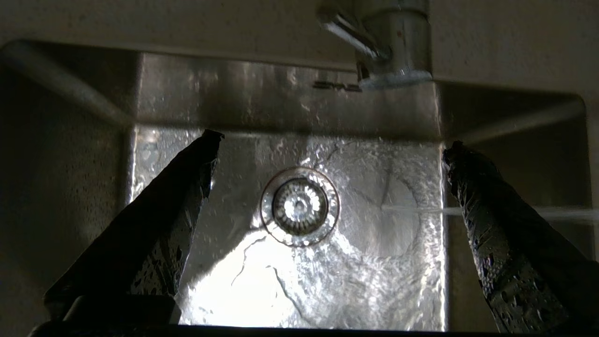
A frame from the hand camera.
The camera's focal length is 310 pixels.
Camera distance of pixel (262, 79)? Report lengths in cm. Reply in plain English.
The estimated depth of pixel (262, 79) from the camera is 26.7 centimeters.
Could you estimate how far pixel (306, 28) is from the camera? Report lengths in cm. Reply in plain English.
Pixel (306, 28) has a depth from the camera of 24.0 centimeters.
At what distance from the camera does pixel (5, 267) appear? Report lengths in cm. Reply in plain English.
Relative to the camera, pixel (5, 267) sits at a depth of 23.6 centimeters.
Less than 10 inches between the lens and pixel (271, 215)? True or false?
False.
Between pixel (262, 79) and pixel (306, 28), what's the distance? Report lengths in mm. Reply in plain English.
Pixel (306, 28) lies at a distance from pixel (262, 79) of about 57 millimeters.
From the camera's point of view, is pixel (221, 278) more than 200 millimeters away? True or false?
True.
